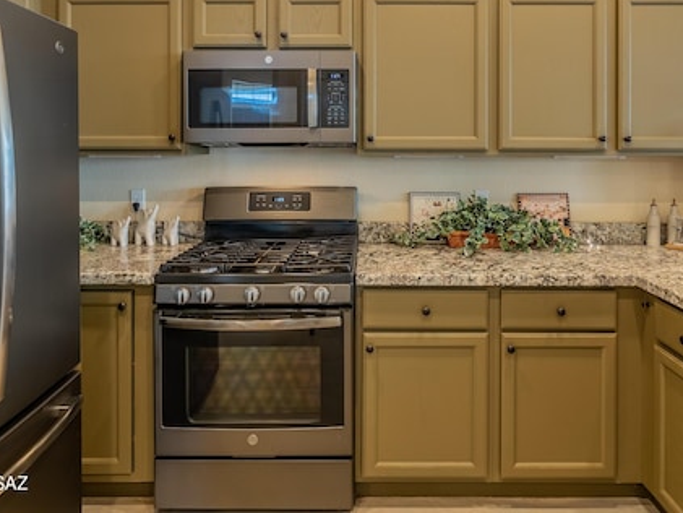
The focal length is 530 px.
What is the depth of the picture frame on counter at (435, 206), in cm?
274.6
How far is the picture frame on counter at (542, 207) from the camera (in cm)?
276.0
